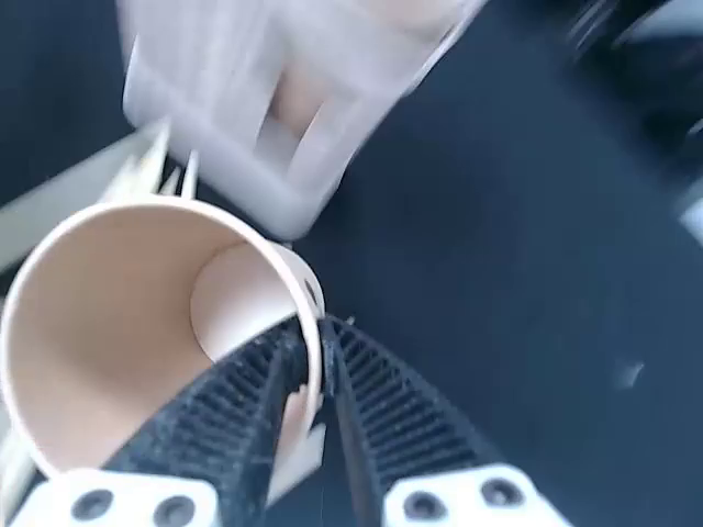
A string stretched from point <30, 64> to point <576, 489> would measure 42.4 cm.
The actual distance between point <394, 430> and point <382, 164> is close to 26.0 cm.
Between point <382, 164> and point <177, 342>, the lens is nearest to point <177, 342>.
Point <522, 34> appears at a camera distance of 39.3 cm.
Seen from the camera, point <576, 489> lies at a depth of 33.2 cm.
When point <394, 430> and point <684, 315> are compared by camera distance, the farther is point <684, 315>.
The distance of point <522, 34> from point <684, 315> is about 25.4 cm.
